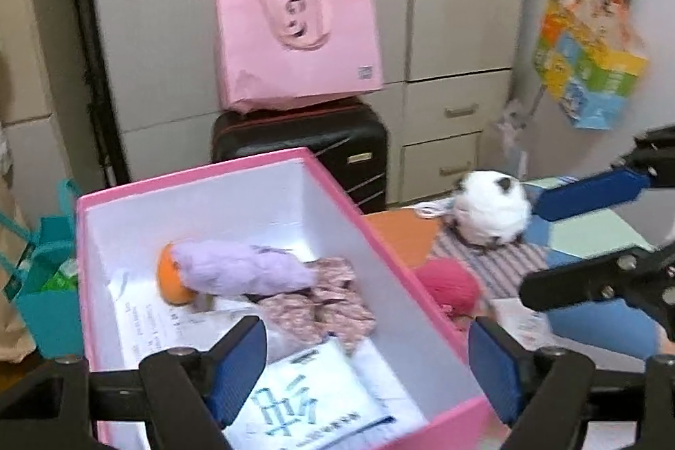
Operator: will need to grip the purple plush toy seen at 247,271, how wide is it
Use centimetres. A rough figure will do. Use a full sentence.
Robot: The physical width of the purple plush toy seen at 247,271 comes out to 4 centimetres.
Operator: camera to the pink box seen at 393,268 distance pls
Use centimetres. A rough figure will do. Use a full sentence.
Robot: The distance between the lens and the pink box seen at 393,268 is 34 centimetres.
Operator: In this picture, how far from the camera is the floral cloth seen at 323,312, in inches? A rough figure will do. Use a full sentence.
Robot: The floral cloth seen at 323,312 has a depth from the camera of 16 inches.
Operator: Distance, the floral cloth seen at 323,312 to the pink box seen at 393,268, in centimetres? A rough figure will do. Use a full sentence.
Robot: Measured in 3D, the distance from the floral cloth seen at 323,312 to the pink box seen at 393,268 is 9 centimetres.
